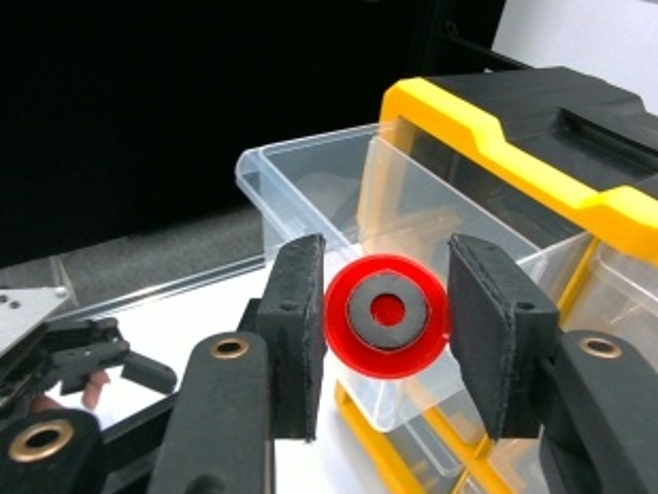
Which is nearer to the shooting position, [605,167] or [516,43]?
[605,167]

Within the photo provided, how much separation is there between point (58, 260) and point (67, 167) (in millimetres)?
388

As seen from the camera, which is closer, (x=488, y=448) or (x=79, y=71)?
(x=488, y=448)

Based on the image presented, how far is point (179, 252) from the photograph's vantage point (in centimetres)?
161.5

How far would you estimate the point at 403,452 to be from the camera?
0.37 m

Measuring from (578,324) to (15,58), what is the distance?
1.27 m

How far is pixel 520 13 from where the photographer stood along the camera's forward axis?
137.8 centimetres

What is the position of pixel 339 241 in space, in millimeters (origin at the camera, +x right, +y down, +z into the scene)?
(4, -2, 165)

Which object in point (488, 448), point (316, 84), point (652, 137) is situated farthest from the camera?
point (316, 84)

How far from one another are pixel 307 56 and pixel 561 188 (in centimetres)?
135.4

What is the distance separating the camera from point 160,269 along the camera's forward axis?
1.54 metres

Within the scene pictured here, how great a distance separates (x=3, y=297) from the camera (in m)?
0.27

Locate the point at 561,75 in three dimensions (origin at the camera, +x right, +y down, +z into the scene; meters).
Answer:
(0.152, -0.112, 0.294)

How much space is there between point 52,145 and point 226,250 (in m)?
0.62

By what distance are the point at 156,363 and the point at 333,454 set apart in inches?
6.84

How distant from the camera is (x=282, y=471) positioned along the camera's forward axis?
1.275ft

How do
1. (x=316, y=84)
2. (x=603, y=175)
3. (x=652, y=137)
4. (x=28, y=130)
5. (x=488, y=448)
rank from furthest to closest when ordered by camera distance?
(x=316, y=84), (x=28, y=130), (x=488, y=448), (x=652, y=137), (x=603, y=175)

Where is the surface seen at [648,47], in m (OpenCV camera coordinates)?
(0.819, -0.511, 1.142)

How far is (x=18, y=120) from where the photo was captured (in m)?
1.14

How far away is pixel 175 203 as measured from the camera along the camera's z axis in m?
1.52

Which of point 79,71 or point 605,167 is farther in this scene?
point 79,71

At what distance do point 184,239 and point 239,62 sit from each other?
0.66 metres

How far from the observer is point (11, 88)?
1.09m
